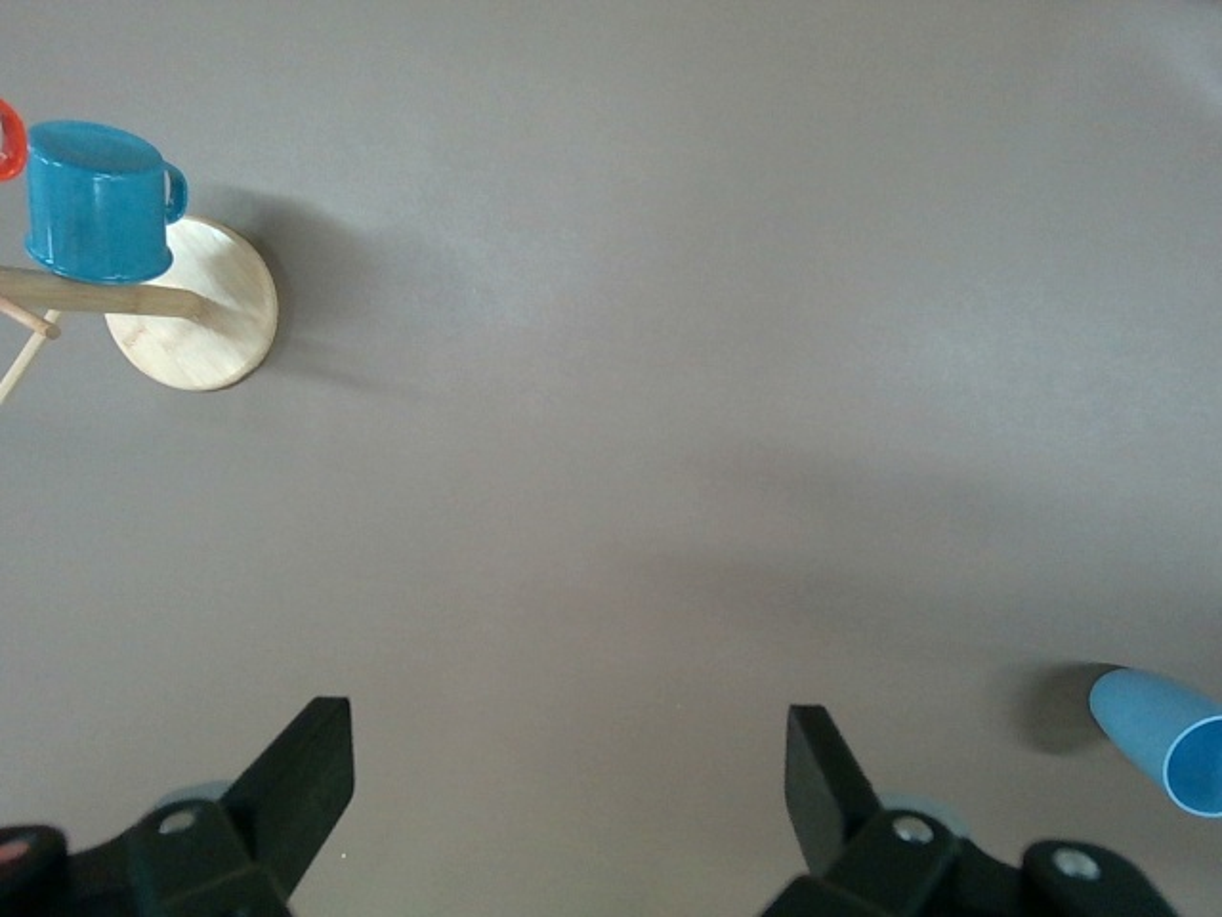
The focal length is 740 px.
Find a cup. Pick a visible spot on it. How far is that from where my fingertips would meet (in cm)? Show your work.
Where the fingertips would meet: at (570, 746), depth ≈ 16.4 cm
Cup: at (107, 195), depth ≈ 41.1 cm
Ahead = object depth - fingertip depth = 41.1 - 16.4 = 24.7 cm
Right of the fingertips ≈ -27.5 cm
Down from the fingertips ≈ -21.4 cm
Total distance = √(ahead² + right² + down²) = √(24.7² + (-27.5)² + (-21.4)²) = 42.7 cm
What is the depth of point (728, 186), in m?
0.559
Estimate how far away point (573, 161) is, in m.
0.556
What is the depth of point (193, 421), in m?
0.589
